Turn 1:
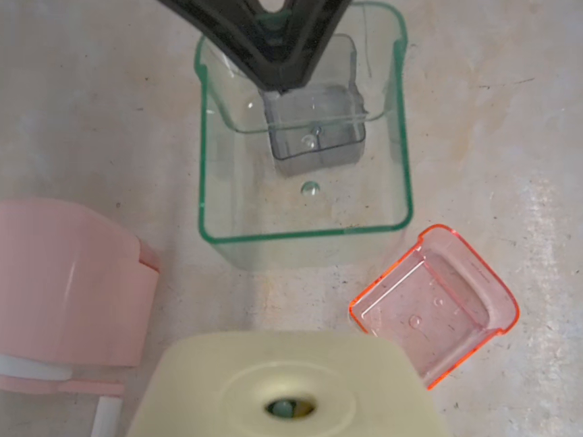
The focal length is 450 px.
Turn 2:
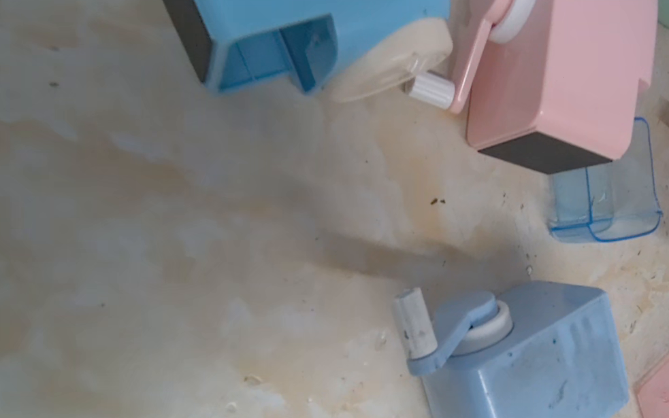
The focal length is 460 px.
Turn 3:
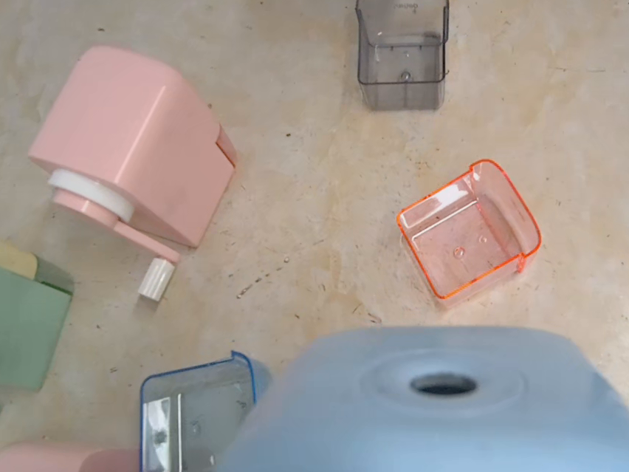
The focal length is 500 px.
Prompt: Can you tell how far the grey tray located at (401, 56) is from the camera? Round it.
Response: 12 inches.

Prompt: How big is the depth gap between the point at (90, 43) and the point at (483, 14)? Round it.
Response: 2 inches.

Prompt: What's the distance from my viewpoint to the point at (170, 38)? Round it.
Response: 14 inches.

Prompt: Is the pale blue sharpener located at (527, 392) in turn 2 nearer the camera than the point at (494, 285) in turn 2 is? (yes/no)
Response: Yes.

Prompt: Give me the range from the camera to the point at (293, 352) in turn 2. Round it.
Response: 7 inches.

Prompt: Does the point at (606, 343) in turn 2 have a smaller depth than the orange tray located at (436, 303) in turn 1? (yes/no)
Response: Yes.

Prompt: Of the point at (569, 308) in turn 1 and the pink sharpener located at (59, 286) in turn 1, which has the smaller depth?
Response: The pink sharpener located at (59, 286) in turn 1.

